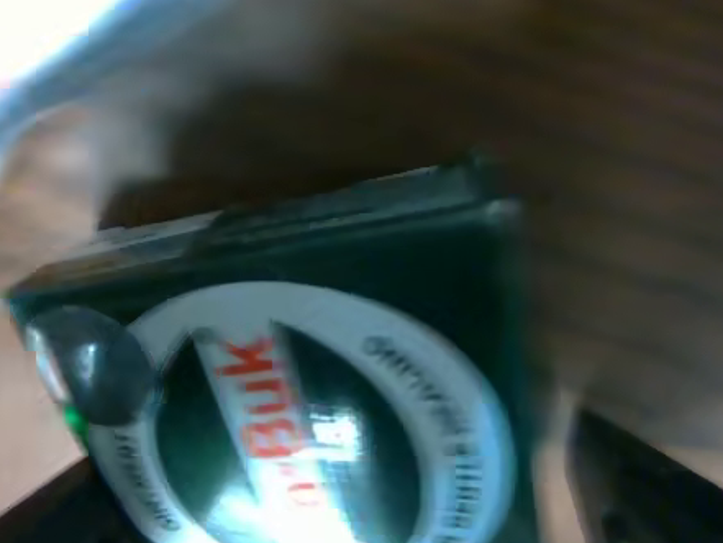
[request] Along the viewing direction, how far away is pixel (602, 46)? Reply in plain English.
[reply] Approximately 6.9 cm.
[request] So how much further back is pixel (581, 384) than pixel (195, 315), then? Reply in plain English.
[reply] Depth difference is 3.1 cm.
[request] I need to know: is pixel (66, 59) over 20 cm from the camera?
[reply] No
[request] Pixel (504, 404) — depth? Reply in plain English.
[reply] Close to 6.0 cm.
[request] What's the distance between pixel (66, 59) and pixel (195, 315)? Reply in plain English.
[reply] The distance is about 4.3 cm.
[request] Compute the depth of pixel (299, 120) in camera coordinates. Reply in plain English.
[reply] 7.5 cm from the camera.
